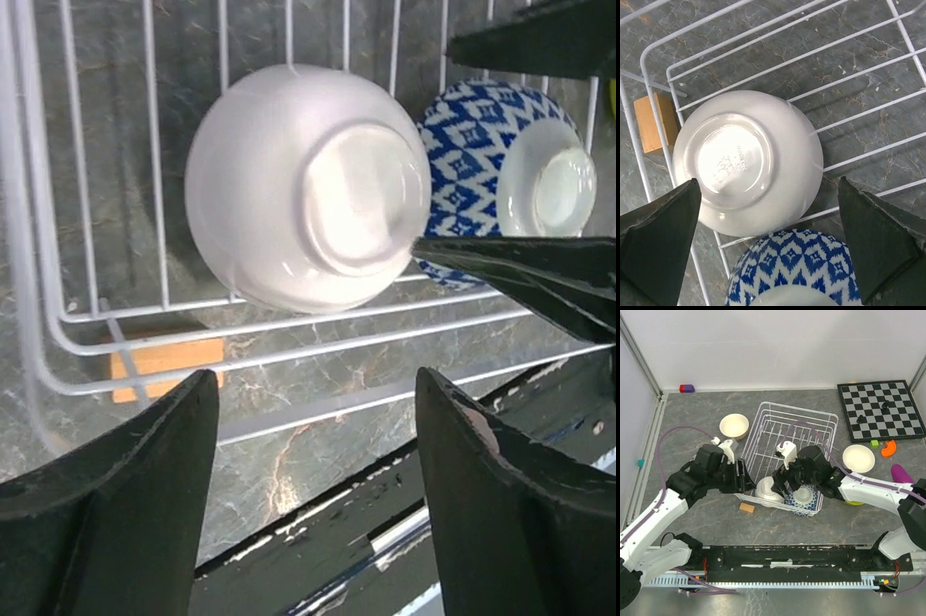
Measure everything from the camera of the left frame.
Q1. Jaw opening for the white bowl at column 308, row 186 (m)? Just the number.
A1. 0.102

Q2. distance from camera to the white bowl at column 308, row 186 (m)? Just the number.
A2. 0.199

